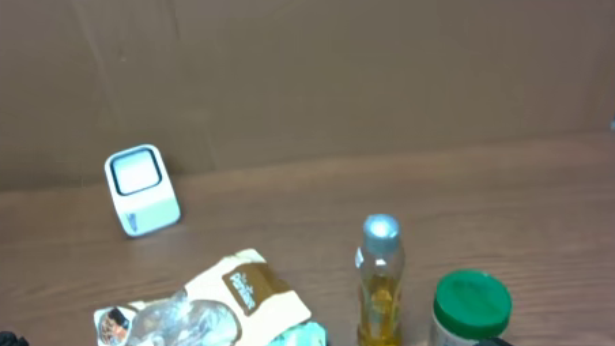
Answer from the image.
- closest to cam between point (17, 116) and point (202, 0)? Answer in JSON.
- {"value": "point (202, 0)"}
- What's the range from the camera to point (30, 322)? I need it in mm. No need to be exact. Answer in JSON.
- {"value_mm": 536}
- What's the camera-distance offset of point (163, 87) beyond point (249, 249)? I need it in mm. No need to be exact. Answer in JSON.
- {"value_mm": 111}
